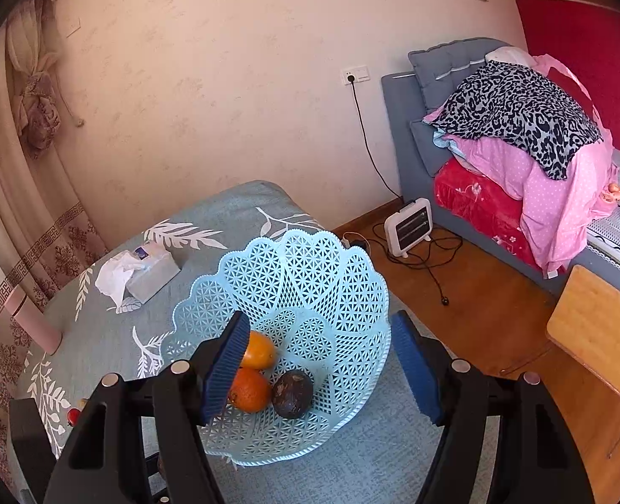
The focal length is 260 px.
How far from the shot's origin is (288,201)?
48.6 centimetres

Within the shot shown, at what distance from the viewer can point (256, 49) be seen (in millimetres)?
931

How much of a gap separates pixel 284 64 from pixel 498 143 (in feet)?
3.439

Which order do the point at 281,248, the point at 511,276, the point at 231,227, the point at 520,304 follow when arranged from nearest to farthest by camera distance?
the point at 281,248, the point at 231,227, the point at 520,304, the point at 511,276

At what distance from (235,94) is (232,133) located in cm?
19.1

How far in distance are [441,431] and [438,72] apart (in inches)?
61.00

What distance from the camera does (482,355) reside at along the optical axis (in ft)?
2.573

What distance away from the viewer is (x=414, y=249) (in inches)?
52.58

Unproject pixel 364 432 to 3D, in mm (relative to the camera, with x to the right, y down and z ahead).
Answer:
(38, 130, 152)

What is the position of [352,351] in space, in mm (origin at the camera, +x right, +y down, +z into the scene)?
(34, 80, 196)

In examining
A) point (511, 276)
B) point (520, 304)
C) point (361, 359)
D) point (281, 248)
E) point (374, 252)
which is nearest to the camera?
point (361, 359)

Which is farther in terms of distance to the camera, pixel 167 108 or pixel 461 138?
pixel 461 138

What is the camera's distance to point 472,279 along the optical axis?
3.487ft

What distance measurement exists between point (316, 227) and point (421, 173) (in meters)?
1.228

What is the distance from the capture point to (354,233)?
158.2 cm

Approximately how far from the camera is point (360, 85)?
120.0 cm

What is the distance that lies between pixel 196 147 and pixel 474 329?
1.454 m

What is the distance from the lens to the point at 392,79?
117.1 cm

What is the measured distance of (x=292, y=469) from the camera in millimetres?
145

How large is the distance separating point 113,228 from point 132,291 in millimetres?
1009

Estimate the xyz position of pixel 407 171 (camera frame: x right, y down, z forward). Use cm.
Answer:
(59.0, -49.1, 145.3)

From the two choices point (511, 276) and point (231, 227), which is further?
point (511, 276)

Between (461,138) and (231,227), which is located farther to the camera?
(461,138)
